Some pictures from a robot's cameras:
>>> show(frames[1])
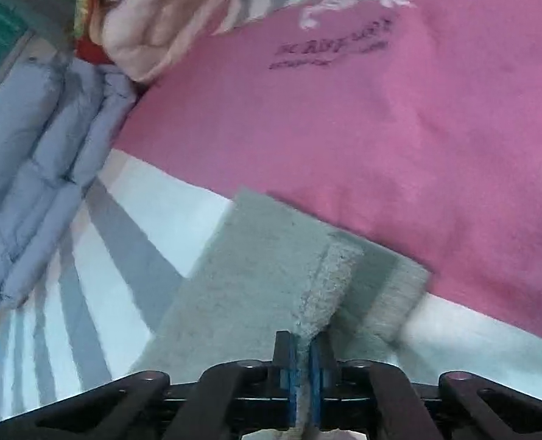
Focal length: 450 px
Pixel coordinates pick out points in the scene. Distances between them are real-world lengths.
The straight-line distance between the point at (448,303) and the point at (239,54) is 39.6 cm.
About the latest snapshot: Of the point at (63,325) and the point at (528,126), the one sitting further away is the point at (63,325).
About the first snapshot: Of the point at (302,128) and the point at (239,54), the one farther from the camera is the point at (239,54).
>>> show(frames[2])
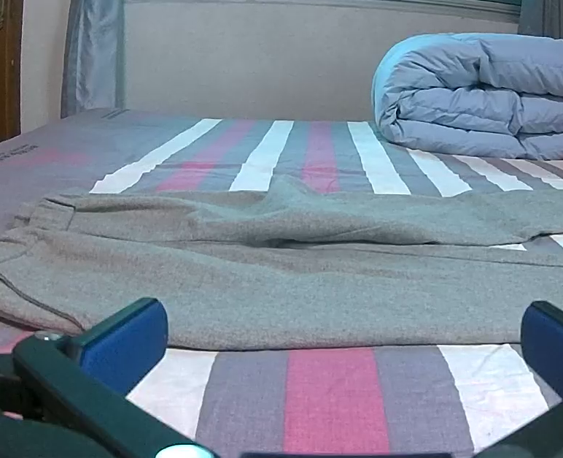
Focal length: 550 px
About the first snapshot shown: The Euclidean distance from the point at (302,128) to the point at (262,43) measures 20.1 cm.
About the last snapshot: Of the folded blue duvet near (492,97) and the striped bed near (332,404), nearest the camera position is the striped bed.
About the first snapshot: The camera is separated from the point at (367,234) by 18.8 cm.
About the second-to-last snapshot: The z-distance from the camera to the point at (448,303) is 14.2 cm.
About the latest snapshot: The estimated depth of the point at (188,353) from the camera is 32.3 cm.
